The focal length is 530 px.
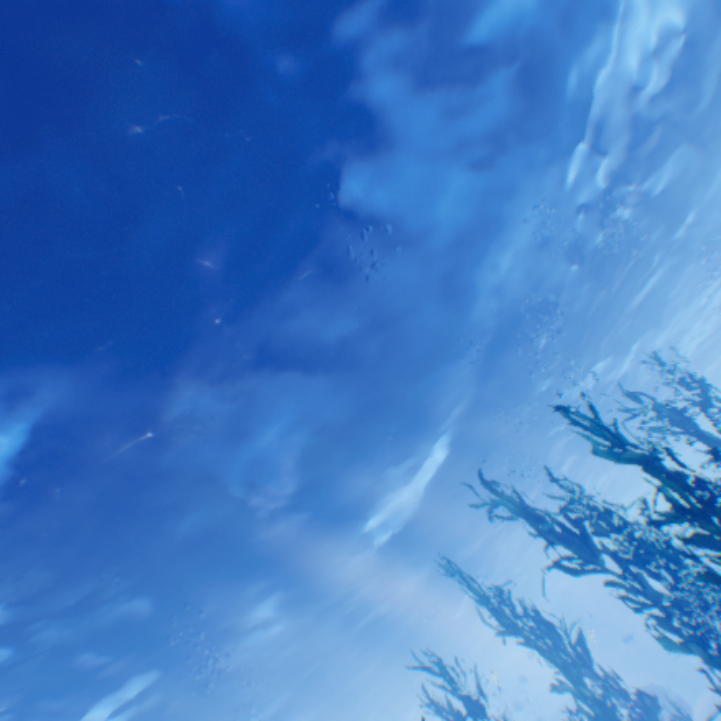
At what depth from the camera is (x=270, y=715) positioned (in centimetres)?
2054

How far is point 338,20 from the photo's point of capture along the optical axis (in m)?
7.66

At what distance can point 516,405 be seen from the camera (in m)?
18.8

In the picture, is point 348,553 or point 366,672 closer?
point 348,553

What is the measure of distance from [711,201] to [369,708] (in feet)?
103

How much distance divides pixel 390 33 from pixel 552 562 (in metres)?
8.47

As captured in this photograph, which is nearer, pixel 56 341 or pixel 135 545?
pixel 56 341

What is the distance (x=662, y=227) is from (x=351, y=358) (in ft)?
43.3

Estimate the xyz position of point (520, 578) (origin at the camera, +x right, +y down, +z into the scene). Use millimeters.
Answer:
(11492, 15711, 36447)

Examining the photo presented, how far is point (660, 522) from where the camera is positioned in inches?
205

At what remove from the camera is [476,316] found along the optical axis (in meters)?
14.0

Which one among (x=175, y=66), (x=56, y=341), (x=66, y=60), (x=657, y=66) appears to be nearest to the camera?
(x=66, y=60)

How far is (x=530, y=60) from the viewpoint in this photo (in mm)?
10336

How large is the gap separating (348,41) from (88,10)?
3.47 metres

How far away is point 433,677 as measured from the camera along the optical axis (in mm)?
36825

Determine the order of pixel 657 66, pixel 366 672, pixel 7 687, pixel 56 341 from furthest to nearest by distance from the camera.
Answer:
pixel 366 672 → pixel 657 66 → pixel 7 687 → pixel 56 341

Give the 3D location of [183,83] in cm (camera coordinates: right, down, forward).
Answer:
(-219, -340, 684)

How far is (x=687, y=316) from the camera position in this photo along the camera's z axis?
1025 inches

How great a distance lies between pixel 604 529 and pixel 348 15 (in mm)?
8113

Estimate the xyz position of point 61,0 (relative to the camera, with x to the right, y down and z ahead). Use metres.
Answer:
(-3.07, -3.66, 5.75)

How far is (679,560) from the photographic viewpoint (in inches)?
271

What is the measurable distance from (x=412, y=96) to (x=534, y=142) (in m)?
3.87

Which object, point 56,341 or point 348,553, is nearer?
point 56,341
